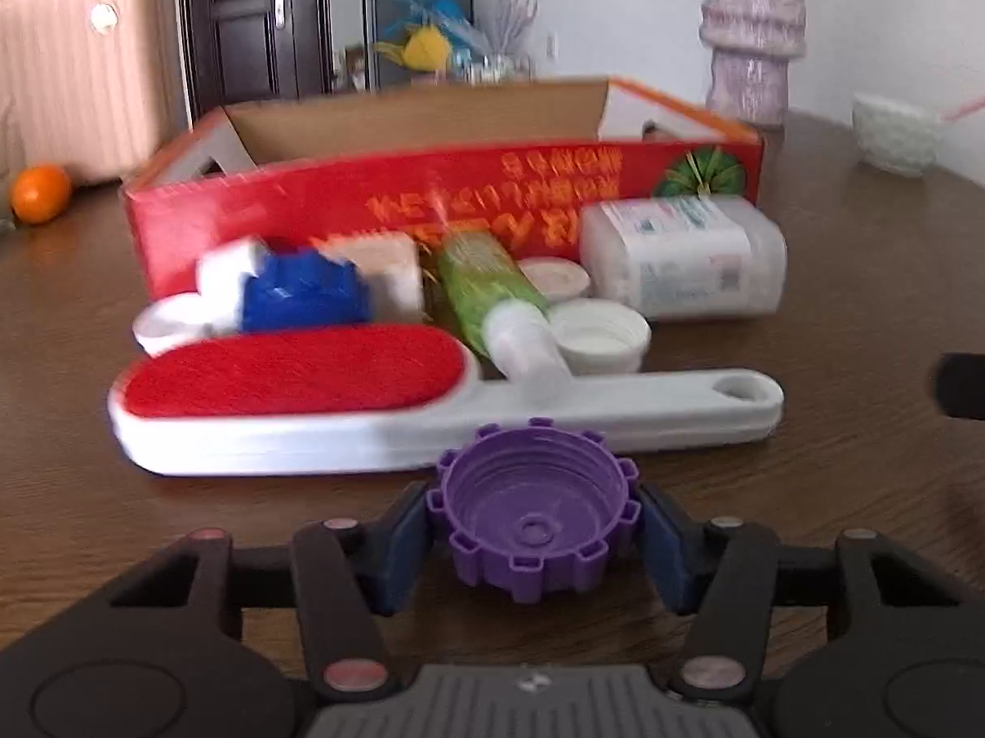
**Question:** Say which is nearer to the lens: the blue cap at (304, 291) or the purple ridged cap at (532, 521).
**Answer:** purple ridged cap

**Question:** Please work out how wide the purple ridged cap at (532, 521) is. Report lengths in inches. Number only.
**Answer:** 1.8

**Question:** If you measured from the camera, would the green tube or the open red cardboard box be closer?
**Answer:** green tube

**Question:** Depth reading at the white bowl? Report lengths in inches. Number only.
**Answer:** 20.5

